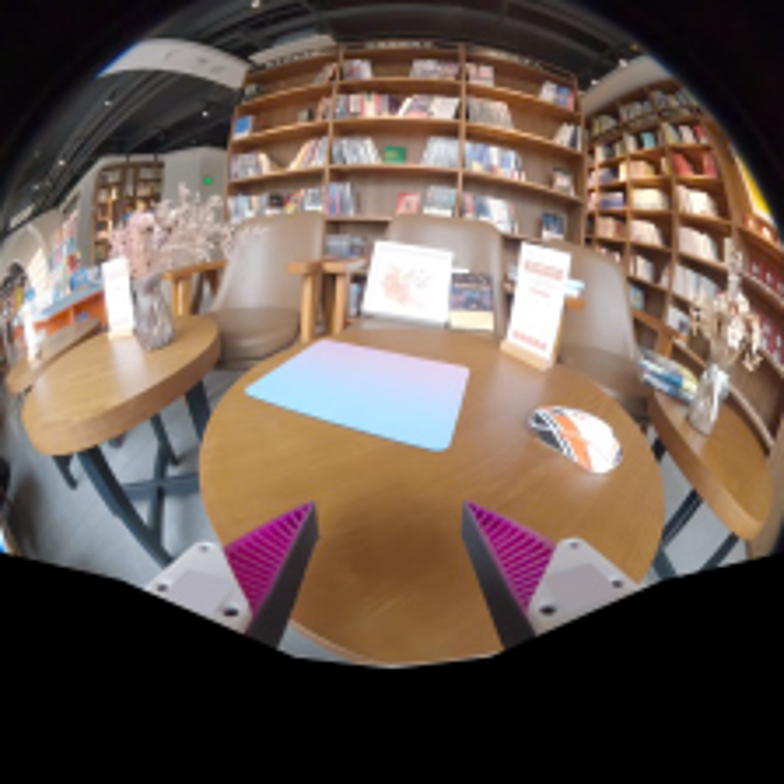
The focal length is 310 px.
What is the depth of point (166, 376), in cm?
37.9
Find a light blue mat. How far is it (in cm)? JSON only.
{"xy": [362, 390], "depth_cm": 39.6}
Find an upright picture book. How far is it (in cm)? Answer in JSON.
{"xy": [411, 281], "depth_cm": 102.8}
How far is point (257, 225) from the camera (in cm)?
107.8
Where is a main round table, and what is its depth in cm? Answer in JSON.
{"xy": [351, 526], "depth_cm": 21.8}
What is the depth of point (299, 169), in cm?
156.2
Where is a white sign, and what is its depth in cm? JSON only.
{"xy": [537, 306], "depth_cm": 49.2}
